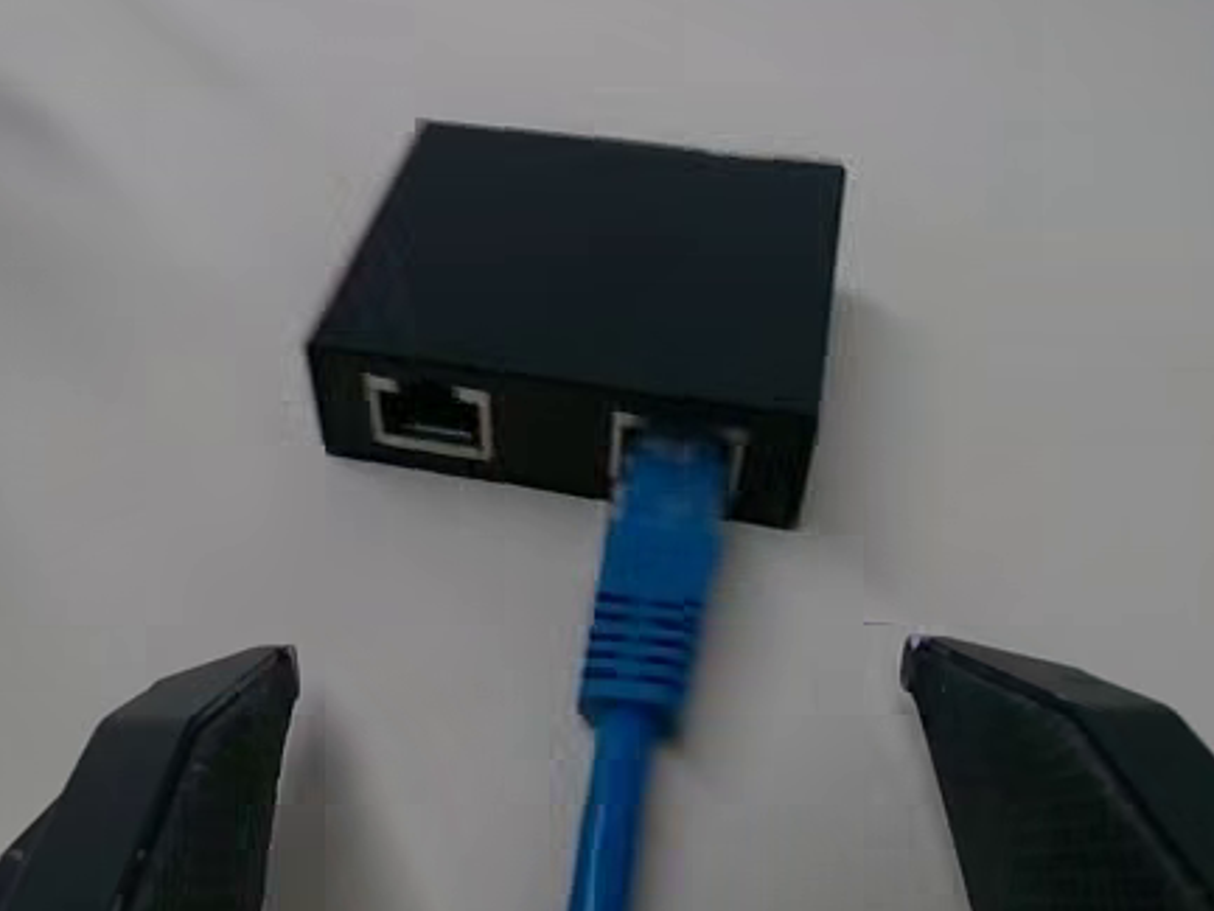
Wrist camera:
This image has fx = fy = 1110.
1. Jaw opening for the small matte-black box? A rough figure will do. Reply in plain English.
It measures about 5 centimeters.
